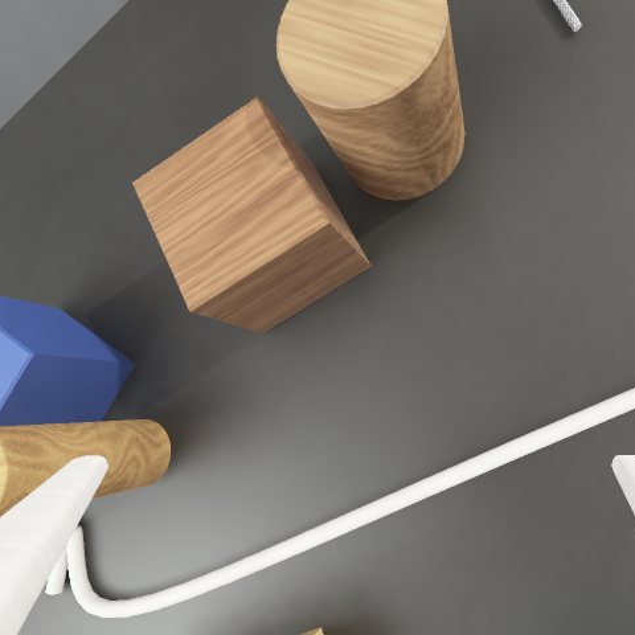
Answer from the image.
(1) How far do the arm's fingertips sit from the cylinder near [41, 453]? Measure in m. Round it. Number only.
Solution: 0.13
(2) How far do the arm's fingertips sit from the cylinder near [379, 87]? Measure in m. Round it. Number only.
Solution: 0.11
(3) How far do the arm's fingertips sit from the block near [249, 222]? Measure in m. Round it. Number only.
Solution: 0.11
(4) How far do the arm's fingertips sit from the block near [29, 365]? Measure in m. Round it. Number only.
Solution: 0.16
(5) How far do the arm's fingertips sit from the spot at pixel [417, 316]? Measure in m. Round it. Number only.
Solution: 0.12
